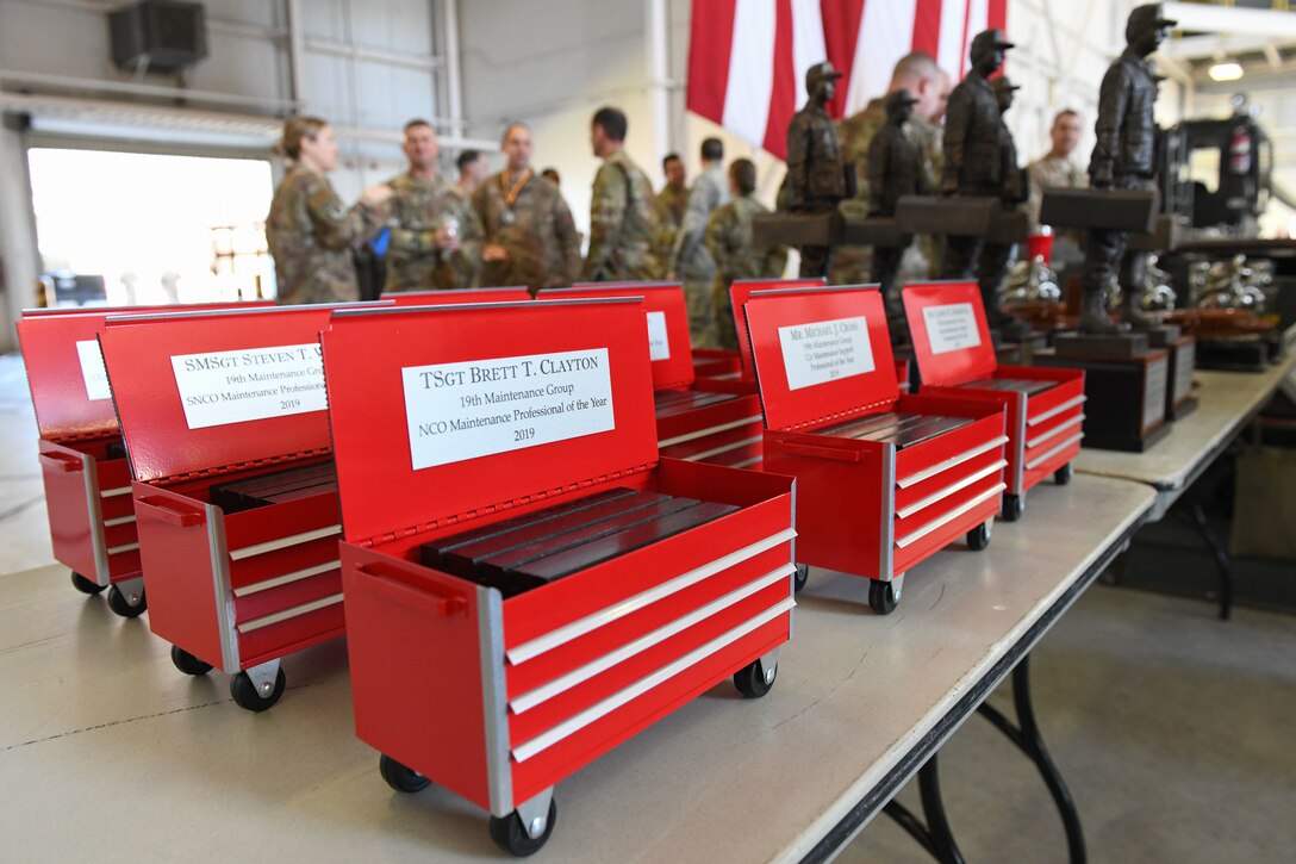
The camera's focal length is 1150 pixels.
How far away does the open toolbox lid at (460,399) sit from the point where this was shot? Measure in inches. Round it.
Approximately 27 inches.

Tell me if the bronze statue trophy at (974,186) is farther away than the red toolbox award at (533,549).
Yes.

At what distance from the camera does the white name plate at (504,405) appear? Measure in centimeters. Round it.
Approximately 70 centimeters.

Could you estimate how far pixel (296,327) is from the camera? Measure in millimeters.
Approximately 827 millimeters.

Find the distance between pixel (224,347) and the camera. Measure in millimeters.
Approximately 796 millimeters.

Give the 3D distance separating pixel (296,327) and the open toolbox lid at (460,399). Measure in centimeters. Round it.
Approximately 21 centimeters.

